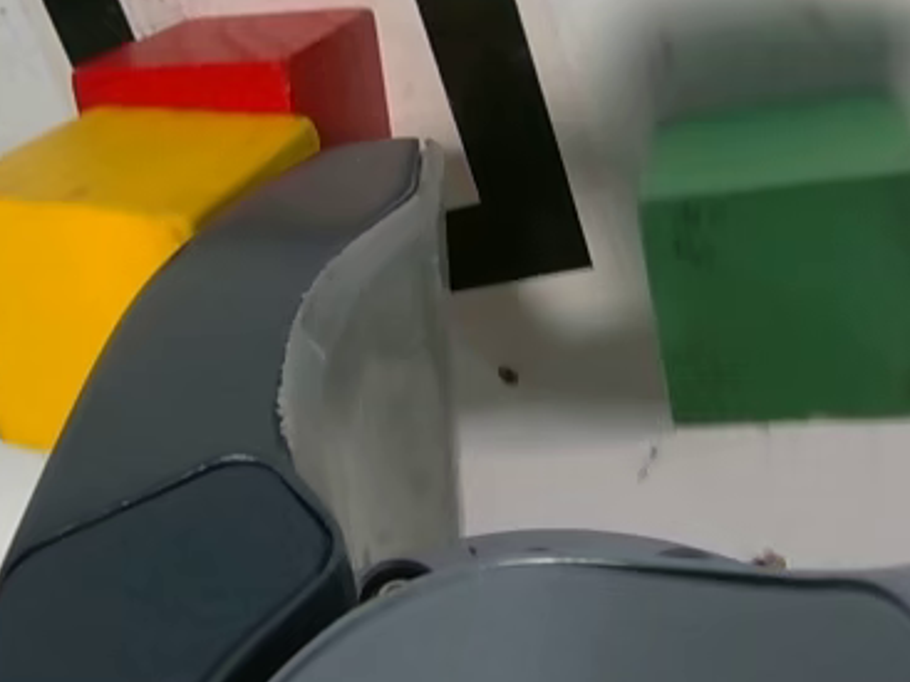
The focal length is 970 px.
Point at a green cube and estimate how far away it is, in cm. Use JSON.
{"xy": [789, 251], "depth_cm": 13.8}
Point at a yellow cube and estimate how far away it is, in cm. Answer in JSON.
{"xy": [95, 241], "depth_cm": 12.3}
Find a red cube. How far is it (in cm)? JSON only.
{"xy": [251, 73], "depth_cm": 15.2}
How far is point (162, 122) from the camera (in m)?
0.152
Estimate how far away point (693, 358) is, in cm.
15.0
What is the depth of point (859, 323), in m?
0.139
